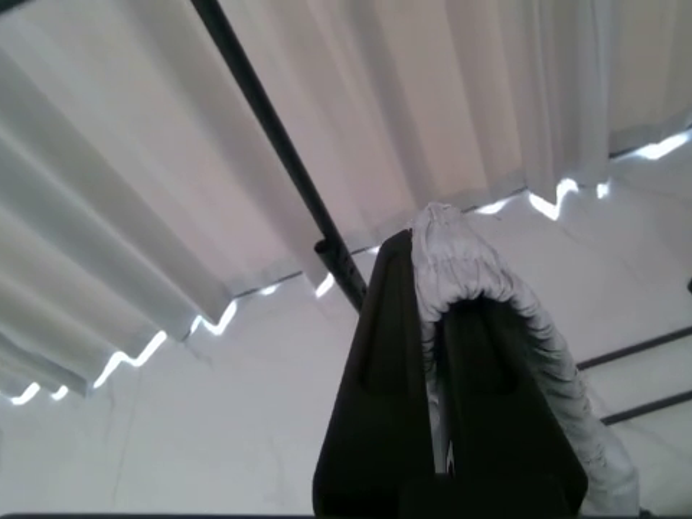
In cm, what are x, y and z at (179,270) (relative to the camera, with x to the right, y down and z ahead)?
(-53.9, 3.5, 158.2)

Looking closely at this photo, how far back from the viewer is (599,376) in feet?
3.636

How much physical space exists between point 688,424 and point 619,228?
60.4 cm

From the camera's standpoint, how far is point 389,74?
3.975ft

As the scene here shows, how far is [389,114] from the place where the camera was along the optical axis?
49.51 inches

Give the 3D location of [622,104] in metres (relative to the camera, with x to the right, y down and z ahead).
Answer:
(0.839, -0.471, 1.359)

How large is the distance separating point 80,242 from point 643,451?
1.563m

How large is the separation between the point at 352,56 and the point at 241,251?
75.5cm

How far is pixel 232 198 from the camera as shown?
1.400m

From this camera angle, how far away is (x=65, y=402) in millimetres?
1762

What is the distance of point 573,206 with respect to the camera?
1.469 meters

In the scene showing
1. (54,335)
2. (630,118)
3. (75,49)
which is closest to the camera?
(75,49)

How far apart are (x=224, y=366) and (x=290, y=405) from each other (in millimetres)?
318

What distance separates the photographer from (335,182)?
1454 millimetres

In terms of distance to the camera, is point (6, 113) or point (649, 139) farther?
point (649, 139)

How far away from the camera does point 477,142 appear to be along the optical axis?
140.0cm

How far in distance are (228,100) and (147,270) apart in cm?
63.8

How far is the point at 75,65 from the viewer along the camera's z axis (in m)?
1.137

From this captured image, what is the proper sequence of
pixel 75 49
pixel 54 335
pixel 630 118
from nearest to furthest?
1. pixel 75 49
2. pixel 630 118
3. pixel 54 335

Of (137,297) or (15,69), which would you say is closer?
(15,69)

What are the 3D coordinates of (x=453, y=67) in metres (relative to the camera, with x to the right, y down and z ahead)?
(0.286, -0.508, 1.218)

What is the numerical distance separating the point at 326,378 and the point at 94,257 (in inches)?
30.92

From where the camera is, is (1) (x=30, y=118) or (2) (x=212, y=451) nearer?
(1) (x=30, y=118)
